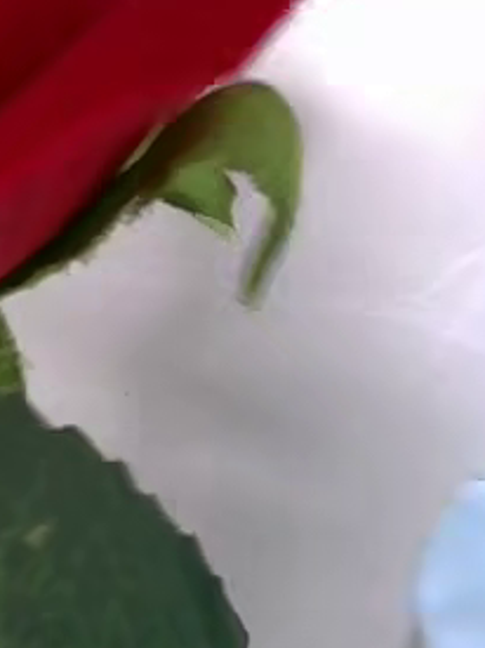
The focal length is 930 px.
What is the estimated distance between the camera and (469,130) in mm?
105

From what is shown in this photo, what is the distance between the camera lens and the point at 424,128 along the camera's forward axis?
0.105 metres

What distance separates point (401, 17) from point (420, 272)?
0.028 metres

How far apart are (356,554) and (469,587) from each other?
0.015 meters

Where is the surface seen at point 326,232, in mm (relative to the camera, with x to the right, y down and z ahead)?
(9, -11, 107)

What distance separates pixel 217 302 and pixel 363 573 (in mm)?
40

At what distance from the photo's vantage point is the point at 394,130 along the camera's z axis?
0.343 feet

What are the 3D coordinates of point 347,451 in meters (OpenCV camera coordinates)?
(0.013, 0.015, 0.114)

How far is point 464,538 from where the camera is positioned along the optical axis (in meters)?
0.117

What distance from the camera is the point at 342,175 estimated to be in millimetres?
106

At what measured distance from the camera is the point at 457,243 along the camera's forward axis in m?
0.108

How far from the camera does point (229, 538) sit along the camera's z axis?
117 millimetres

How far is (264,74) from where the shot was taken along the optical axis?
102 mm

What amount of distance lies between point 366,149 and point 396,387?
0.029 meters

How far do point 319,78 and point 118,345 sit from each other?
0.038 metres

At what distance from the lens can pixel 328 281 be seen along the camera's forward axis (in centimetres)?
10.9

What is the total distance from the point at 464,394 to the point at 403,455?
0.034 feet

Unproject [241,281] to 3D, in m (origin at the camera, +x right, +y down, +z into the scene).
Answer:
(0.000, -0.005, 0.108)
